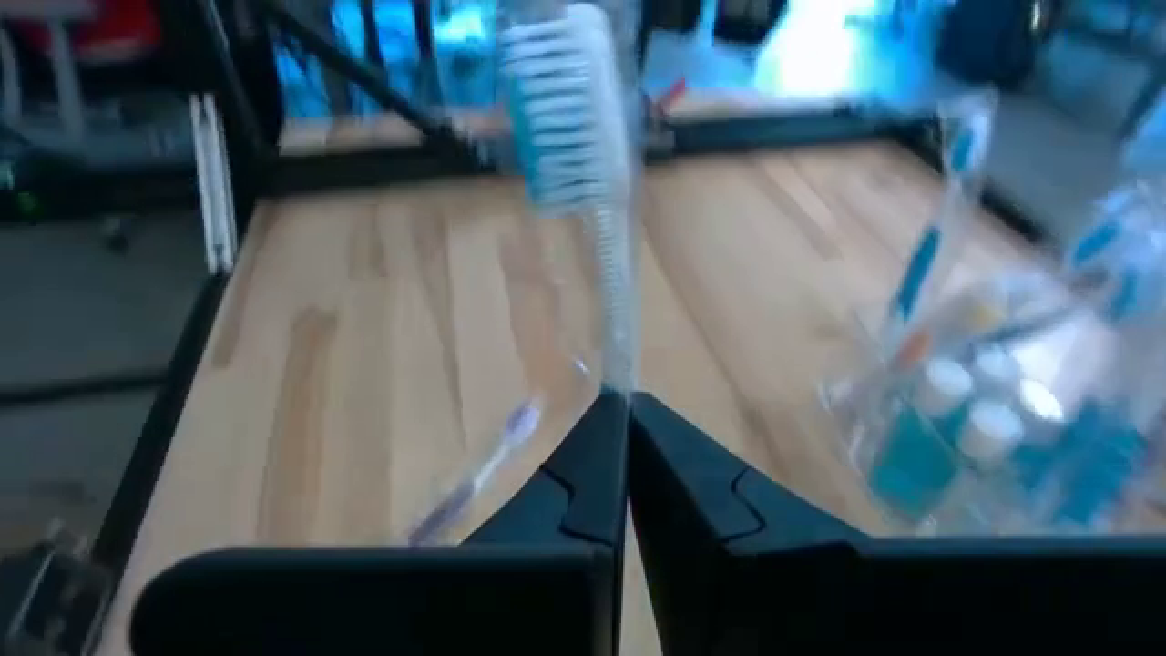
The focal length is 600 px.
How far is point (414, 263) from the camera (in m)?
0.519
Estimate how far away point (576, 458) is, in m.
0.078
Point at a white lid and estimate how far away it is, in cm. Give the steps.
Location: (993, 430)
Edge pixels: (978, 461), (1005, 405)
Size in pixels = sqrt((1005 - 978)^2 + (461 - 405)^2) = 62 px
True size: about 2.9 cm
Distance = focal length * true size / size in pixels = 600 * 2.9 / 62 = 28.1 cm
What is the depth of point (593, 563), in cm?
3.5
